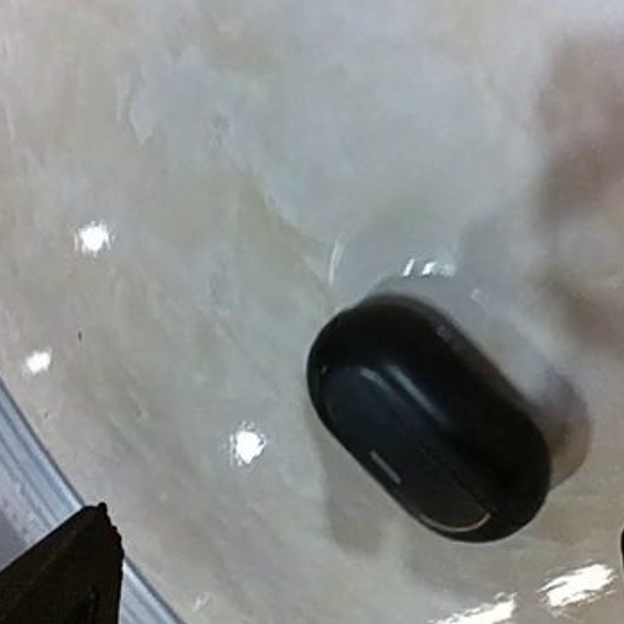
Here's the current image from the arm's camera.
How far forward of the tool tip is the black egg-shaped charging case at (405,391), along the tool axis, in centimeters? 3.7
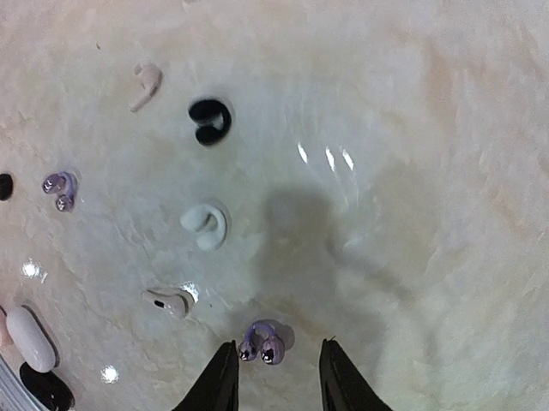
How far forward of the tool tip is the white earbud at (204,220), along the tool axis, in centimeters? 8.1
